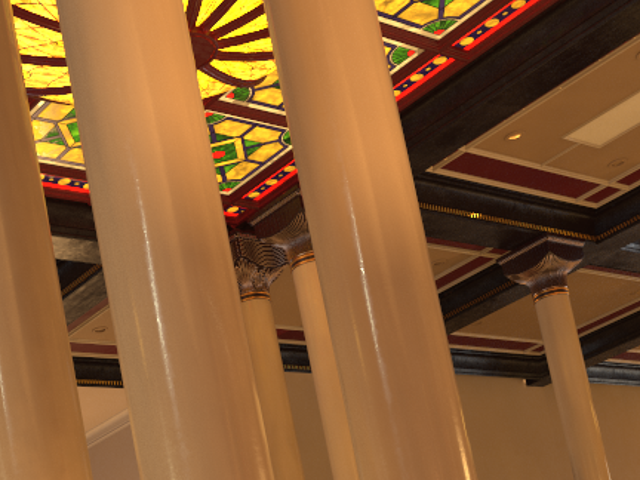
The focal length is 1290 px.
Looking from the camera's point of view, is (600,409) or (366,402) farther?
(600,409)

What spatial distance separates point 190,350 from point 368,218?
3.07 ft

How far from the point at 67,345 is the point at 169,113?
93 cm

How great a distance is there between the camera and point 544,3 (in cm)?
1003

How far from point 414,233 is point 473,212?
28.9 ft

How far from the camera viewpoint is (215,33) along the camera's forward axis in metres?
8.31

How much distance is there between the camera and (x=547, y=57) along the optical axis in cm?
1025

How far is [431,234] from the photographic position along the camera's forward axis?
42.4ft

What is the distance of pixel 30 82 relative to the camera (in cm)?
877

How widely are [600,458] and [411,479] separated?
31.8 ft

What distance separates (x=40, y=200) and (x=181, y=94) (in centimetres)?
87

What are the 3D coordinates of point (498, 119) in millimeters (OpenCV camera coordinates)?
(1395, -911, 10960)

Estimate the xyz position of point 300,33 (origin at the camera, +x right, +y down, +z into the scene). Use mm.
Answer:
(-79, -620, 4322)

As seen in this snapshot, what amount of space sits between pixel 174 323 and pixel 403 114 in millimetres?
7877

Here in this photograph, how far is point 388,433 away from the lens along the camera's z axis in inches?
151

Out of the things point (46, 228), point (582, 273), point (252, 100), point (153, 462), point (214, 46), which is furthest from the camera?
point (582, 273)

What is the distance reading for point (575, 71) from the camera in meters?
10.5

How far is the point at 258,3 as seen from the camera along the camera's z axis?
8248 mm

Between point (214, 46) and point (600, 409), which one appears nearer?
point (214, 46)

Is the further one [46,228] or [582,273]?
[582,273]

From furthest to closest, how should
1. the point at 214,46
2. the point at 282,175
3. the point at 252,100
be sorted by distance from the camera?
1. the point at 282,175
2. the point at 252,100
3. the point at 214,46

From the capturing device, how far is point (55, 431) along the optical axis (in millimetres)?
3901

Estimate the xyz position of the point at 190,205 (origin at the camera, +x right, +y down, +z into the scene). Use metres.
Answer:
(-0.34, -0.09, 3.50)
